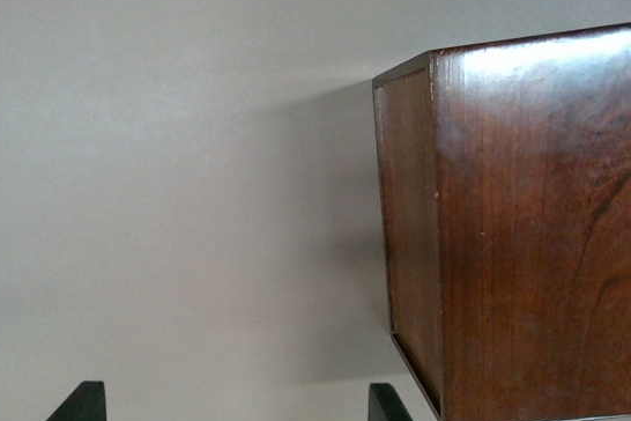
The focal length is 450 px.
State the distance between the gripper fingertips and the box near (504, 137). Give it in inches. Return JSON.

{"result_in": 12.4}

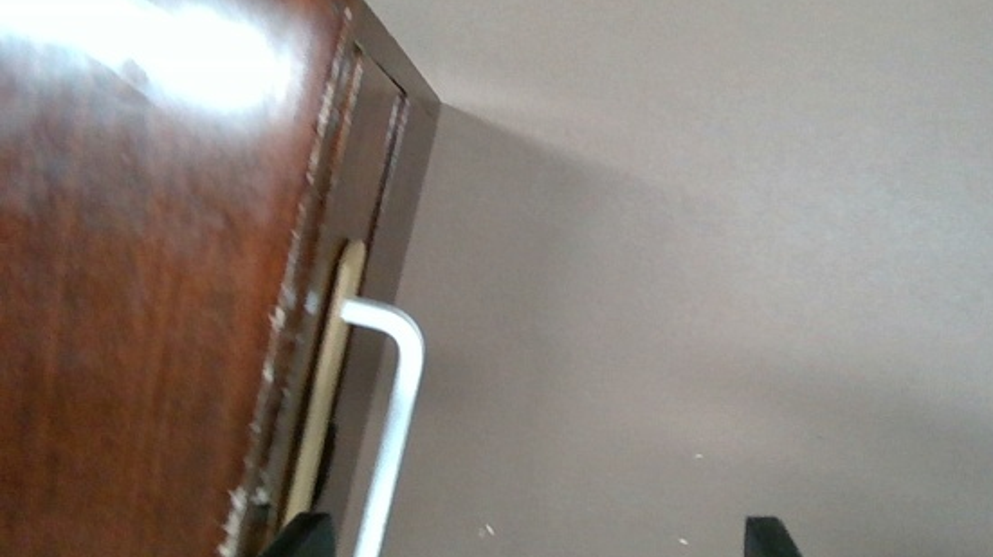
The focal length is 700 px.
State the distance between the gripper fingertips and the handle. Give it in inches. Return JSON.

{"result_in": 4.8}

